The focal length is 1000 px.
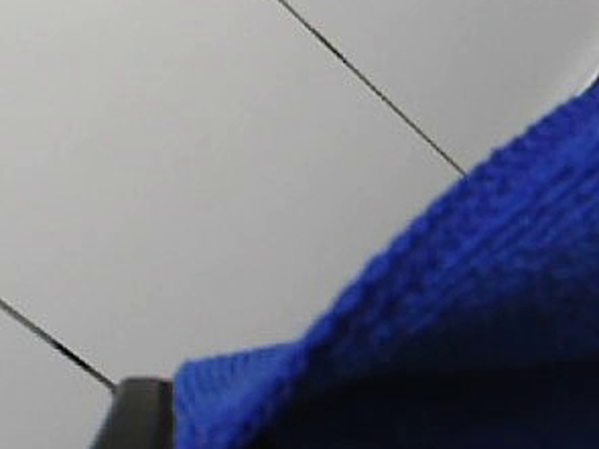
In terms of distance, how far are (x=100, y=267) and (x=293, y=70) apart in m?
0.208

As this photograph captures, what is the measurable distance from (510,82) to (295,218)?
218mm

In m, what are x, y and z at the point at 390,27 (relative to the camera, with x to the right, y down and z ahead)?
(0.071, -0.154, 0.793)

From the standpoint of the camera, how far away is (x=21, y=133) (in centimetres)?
68.2

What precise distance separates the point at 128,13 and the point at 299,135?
16.2 centimetres

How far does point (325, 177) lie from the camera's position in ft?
2.567

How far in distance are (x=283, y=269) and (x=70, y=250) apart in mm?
168

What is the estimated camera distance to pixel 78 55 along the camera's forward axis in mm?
689

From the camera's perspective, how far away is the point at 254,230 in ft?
2.508

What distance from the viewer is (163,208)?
0.733m

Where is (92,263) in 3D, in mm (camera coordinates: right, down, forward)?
(-150, 28, 719)

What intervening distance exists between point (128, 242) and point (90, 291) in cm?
4.5

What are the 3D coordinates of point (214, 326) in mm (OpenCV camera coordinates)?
(-65, 78, 765)

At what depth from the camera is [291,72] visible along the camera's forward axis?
76.0 cm

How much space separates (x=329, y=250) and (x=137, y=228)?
0.516ft

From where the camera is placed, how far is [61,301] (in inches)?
28.18

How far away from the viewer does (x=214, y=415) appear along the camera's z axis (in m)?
0.103

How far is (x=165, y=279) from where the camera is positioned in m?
0.743
